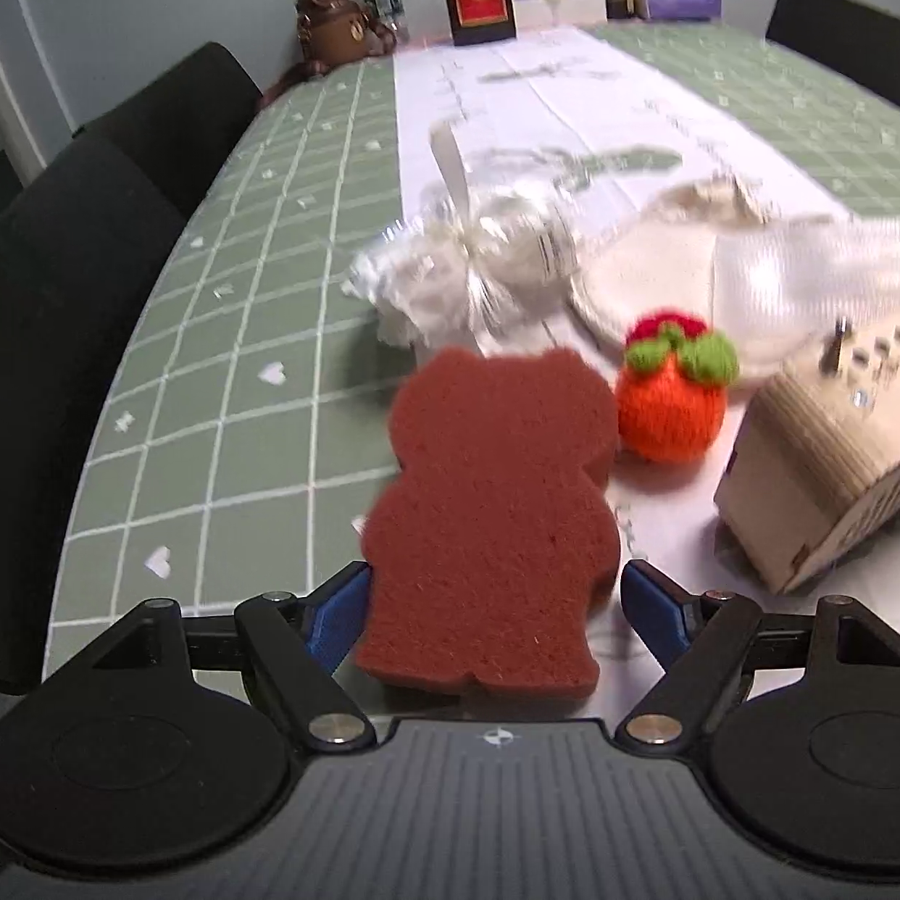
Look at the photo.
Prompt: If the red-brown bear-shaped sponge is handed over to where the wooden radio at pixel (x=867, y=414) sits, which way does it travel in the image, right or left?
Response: Right.

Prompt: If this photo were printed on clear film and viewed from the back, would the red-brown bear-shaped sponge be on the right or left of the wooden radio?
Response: Right.

